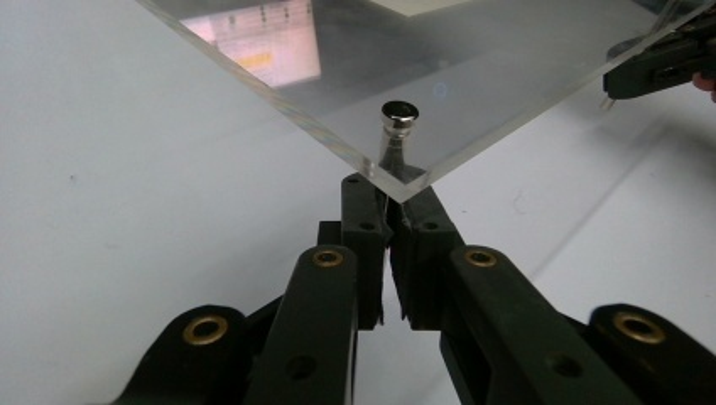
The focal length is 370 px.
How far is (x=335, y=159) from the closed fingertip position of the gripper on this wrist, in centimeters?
7.2

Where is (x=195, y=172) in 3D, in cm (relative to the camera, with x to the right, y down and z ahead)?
(-6.9, -1.3, 15.4)

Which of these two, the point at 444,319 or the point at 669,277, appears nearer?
the point at 444,319

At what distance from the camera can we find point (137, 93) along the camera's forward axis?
17.1 cm

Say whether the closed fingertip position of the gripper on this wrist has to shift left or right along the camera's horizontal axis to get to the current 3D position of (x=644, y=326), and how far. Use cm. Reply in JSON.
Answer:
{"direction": "right", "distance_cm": 4.3}

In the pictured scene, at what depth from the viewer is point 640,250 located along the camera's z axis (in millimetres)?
191

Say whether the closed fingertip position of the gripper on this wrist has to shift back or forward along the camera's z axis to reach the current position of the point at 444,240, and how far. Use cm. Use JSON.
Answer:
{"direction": "back", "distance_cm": 2.7}

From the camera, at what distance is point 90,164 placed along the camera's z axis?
144 mm

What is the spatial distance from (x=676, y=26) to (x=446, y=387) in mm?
242

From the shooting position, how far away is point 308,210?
0.512ft

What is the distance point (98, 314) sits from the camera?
11.5 centimetres

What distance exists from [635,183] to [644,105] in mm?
106

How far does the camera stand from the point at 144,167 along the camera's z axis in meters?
0.149

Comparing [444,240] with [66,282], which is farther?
[66,282]

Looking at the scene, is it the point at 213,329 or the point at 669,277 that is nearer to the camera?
the point at 213,329

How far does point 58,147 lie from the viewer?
0.476 ft

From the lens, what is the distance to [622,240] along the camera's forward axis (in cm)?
19.2

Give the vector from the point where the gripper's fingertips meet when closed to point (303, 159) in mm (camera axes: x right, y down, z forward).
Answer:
(-30, -16, 64)

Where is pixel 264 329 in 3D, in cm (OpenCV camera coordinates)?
(-1.8, 2.4, 6.9)

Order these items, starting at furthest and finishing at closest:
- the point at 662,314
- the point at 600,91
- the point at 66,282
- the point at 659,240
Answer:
the point at 600,91
the point at 659,240
the point at 662,314
the point at 66,282

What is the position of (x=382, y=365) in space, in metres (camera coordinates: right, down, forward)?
(0.008, 0.056, 0.126)

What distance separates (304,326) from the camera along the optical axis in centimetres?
5.7

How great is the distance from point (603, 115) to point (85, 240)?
0.314m

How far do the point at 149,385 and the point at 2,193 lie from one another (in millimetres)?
130

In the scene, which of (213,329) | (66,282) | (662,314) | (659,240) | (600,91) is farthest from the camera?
(600,91)

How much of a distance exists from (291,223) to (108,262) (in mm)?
65

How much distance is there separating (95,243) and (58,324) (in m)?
0.028
